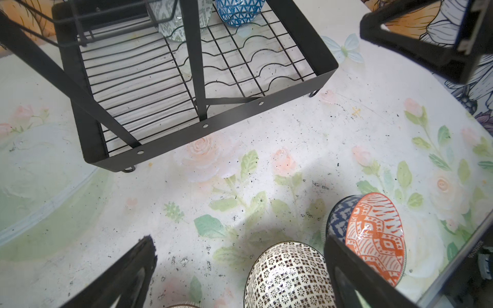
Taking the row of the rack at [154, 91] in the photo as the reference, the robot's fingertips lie below it.
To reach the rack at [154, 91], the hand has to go left.
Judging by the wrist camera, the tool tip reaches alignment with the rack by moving up.
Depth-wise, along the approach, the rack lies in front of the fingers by 25.9 cm.
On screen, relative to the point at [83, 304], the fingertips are higher.
